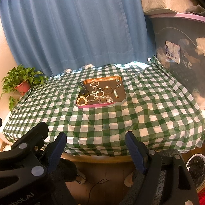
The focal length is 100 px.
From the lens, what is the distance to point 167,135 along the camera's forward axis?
0.285m

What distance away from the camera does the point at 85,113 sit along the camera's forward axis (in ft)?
1.414

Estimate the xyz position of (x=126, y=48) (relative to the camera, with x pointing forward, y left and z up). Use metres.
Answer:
(0.627, -0.188, 0.404)

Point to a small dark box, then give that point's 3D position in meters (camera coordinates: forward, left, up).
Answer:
(83, 89), at (0.516, 0.102, 0.070)

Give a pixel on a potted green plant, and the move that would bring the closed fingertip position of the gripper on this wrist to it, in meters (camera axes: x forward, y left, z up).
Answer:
(20, 81), offset (0.493, 0.710, 0.243)

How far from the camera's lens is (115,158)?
0.630m

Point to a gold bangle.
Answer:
(107, 90)

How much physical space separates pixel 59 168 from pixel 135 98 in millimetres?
505

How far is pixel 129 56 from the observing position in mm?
672

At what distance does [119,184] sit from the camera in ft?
1.748

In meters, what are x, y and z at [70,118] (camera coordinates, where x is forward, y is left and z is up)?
(0.423, 0.144, -0.072)

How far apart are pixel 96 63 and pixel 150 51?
472 mm

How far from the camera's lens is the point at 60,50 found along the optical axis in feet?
2.284

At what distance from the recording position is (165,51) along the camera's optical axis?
0.487 m

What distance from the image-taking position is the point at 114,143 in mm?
312

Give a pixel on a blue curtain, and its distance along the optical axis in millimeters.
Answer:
(72, 34), 600 millimeters

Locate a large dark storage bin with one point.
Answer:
(187, 55)

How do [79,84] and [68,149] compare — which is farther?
[79,84]

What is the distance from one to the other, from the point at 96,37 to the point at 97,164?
3.250ft

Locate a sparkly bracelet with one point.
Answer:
(105, 99)

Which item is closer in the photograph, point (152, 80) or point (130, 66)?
point (152, 80)

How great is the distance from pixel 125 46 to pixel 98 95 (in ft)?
1.434

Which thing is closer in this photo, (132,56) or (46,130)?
(46,130)
